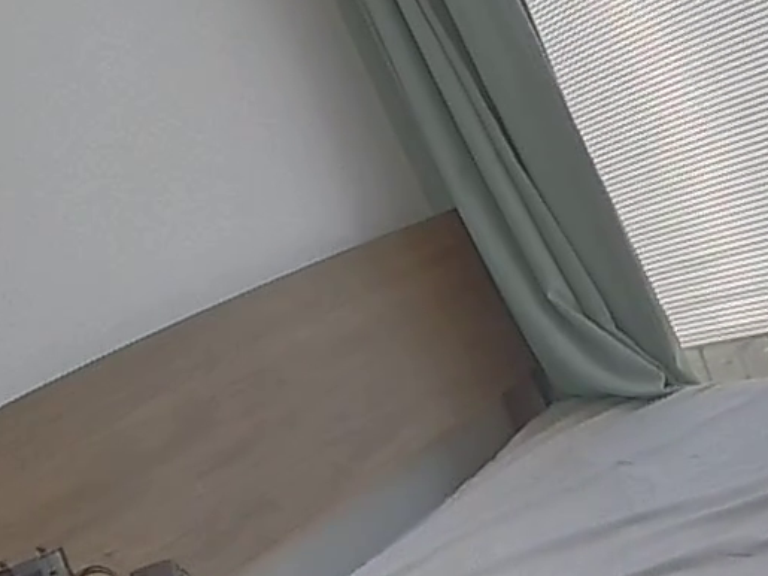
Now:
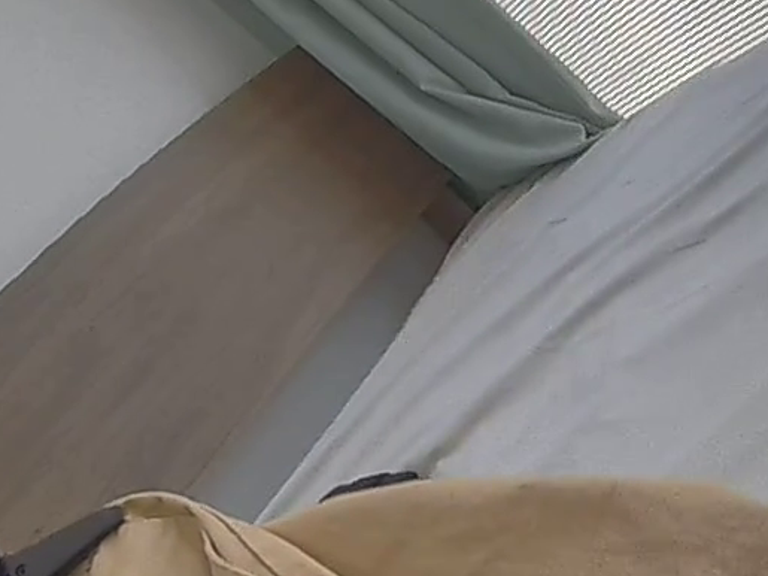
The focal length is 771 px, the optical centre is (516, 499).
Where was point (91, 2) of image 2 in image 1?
[300, 100]
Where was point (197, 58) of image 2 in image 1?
[368, 187]
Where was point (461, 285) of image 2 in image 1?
[525, 478]
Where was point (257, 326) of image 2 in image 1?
[343, 444]
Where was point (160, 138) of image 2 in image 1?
[316, 246]
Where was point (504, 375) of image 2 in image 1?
out of view
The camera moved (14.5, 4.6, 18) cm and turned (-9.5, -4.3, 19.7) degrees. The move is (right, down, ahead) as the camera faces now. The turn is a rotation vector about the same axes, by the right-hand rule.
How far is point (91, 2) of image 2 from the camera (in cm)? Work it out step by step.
Match in image 1: (300, 100)
Lens distortion: too large to triangulate
Depth by eye ≈ 111.2 cm
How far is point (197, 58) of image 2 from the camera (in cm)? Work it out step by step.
Match in image 1: (368, 187)
Lens distortion: too large to triangulate
Depth by eye ≈ 123.4 cm
